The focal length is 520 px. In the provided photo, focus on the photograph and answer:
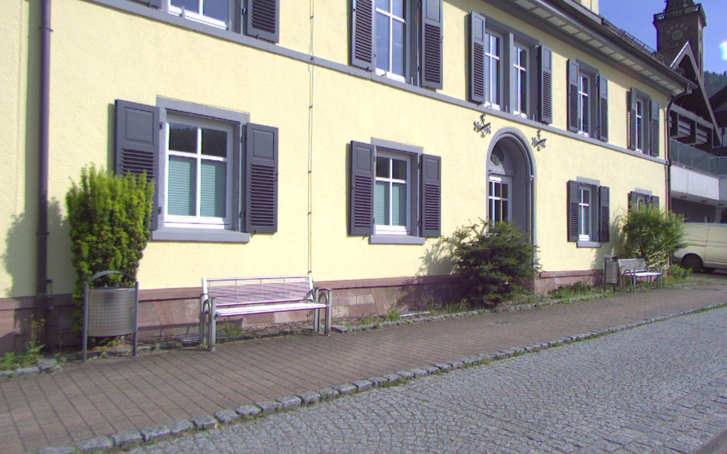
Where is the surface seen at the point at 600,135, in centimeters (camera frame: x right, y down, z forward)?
(682, -253, 1489)

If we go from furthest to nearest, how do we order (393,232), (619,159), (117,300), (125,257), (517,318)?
(619,159) > (393,232) > (517,318) > (125,257) > (117,300)

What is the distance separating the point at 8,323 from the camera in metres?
5.89

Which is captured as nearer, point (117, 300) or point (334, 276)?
point (117, 300)

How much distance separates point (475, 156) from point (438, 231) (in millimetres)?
1985

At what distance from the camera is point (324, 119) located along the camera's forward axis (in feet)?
28.7

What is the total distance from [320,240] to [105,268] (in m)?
3.42

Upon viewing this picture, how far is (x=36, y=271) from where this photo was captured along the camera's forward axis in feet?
20.1

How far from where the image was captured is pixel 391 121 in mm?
9681

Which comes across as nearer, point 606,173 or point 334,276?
point 334,276

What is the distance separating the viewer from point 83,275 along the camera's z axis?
5.96m

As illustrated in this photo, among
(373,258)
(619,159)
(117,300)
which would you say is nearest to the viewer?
(117,300)

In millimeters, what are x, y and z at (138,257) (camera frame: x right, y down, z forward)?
(-2654, 348, 6296)

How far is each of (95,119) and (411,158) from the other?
18.4 feet

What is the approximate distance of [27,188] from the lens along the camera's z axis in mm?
6096

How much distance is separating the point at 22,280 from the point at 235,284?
2.56 metres

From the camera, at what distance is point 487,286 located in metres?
9.91

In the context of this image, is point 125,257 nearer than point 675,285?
Yes

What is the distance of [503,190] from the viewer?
49.0 feet

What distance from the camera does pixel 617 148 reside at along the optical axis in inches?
608

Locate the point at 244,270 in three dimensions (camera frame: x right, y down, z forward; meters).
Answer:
(-1.74, 0.61, 7.75)

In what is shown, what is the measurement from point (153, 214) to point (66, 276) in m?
1.21

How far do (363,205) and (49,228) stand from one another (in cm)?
470
